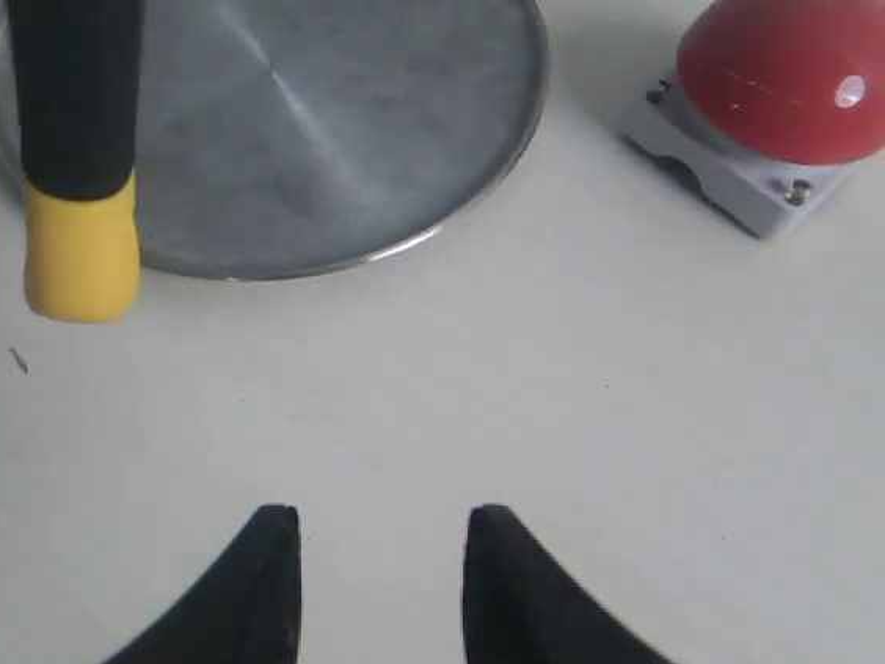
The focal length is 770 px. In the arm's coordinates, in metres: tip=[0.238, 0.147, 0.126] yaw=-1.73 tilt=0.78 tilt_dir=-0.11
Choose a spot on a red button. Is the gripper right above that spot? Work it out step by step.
Red button: pixel (785, 74)
Spot straight below the gripper: (396, 636)
Offset right in the image: about 0.145 m
Offset up in the image: about 0.194 m
Image right, in the arm's axes = (cos(yaw), sin(yaw)) = (cos(-1.73), sin(-1.73)) = (-0.159, -0.987)
Image up, in the arm's axes = (-sin(yaw), cos(yaw)) = (0.987, -0.159)
Move = offset right * image right + offset up * image up = 0.145 * (-0.159, -0.987) + 0.194 * (0.987, -0.159) = (0.168, -0.174) m
Goal = tip + move = (0.238, 0.147) + (0.168, -0.174) = (0.406, -0.027) m
Length of the move = sqrt(0.168^2 + (-0.174)^2) = 0.242 m
Lined up (within 0.02 m)? 0.242 >= 0.02, so no
